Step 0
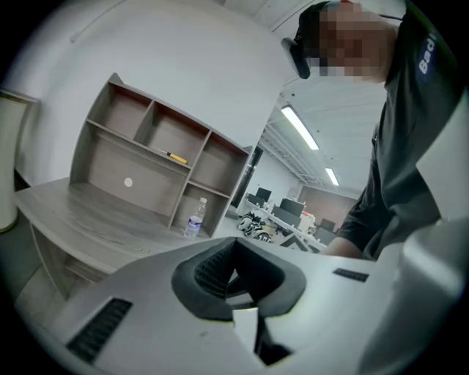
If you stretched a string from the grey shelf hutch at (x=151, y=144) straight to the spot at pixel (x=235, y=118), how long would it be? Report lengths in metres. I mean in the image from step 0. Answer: 0.518m
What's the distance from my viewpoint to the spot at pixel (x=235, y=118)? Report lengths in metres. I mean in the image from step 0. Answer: 0.646m
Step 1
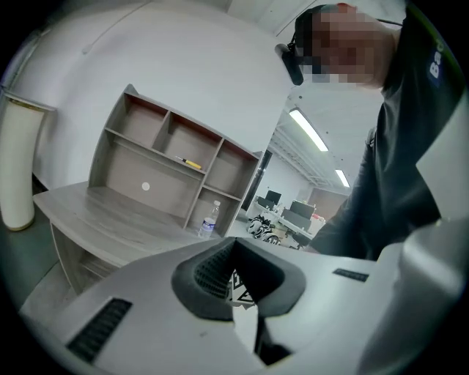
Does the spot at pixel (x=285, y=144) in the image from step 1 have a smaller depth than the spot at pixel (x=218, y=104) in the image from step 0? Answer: Nope
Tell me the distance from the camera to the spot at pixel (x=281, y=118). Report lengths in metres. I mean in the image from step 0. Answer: 2.049m
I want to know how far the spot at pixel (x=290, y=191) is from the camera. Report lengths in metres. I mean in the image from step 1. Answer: 4.276m
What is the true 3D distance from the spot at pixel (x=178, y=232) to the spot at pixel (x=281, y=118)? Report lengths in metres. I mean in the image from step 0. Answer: 2.610m
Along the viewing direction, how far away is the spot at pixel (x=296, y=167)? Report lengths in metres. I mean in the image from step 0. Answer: 4.036m
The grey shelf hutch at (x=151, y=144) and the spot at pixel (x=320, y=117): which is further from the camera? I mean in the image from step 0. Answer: The spot at pixel (x=320, y=117)
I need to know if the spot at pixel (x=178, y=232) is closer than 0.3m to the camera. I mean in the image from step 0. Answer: Nope
